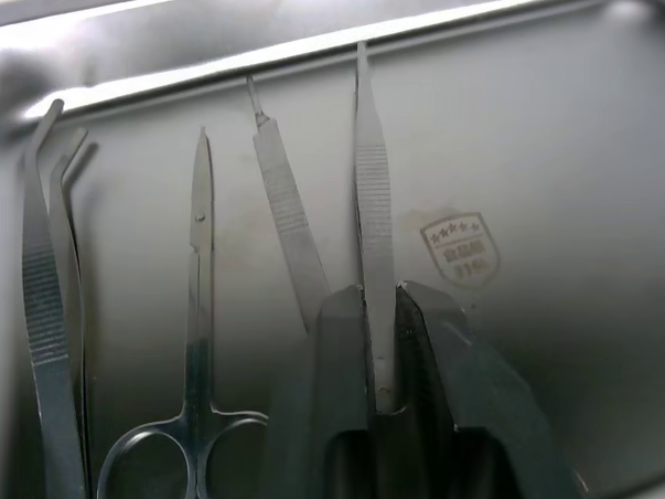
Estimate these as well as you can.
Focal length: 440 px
[INFO] camera-to-pixel (395, 41) distance: 0.150 metres
[INFO] camera-to-pixel (100, 98) distance: 0.139 metres
[INFO] camera-to-pixel (173, 438) distance: 0.091 metres
[INFO] camera-to-pixel (65, 480) distance: 0.087 metres
